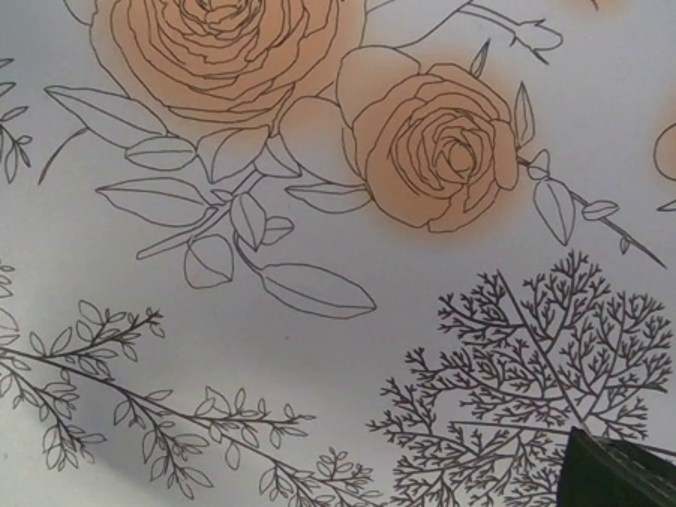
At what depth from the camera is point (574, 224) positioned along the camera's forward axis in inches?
4.48

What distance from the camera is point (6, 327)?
0.340 ft

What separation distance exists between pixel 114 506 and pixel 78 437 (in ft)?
0.050

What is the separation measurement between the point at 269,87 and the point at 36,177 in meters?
0.040

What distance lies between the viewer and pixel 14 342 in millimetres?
105

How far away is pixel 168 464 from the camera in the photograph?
11.4 centimetres

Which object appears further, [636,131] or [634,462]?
[636,131]

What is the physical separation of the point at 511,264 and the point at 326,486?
0.052 meters

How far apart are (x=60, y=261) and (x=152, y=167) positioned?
0.073 feet

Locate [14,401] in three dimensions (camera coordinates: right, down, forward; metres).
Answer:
(-0.057, 0.026, 0.107)

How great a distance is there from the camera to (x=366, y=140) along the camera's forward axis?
105 millimetres

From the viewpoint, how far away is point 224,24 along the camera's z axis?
9.8cm

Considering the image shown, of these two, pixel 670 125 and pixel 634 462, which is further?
pixel 670 125

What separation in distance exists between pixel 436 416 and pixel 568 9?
0.071 meters

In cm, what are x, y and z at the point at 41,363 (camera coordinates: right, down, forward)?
(-5.1, 1.9, 10.6)

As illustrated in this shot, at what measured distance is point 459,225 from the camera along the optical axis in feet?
0.364

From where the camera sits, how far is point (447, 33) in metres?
0.103

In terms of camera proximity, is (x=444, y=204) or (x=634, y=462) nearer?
(x=634, y=462)

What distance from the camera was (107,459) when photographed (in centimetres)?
11.2

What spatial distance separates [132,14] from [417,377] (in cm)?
7.7

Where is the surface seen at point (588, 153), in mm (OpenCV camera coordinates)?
(41, -16, 111)
